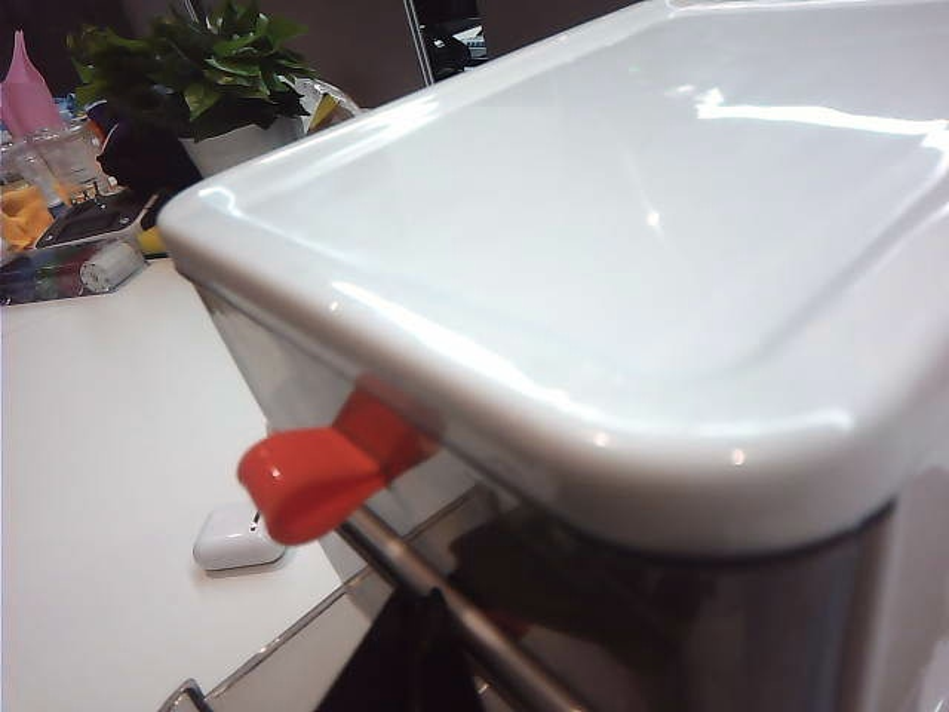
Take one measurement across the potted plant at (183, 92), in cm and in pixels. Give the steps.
True size ~ 22.7 cm
Endpoints: (116, 106), (308, 68)
Size in pixels = sqrt((308 - 116)**2 + (106 - 68)**2) = 196 px
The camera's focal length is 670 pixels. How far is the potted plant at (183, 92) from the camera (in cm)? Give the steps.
Distance from the camera = focal length * true size / size in pixels = 670 * 22.7 / 196 = 77.6 cm
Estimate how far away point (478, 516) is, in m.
0.080
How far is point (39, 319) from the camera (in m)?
0.809
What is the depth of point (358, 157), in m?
0.127
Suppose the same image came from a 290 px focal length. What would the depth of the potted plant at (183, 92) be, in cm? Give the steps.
Distance from the camera = focal length * true size / size in pixels = 290 * 22.7 / 196 = 33.6 cm
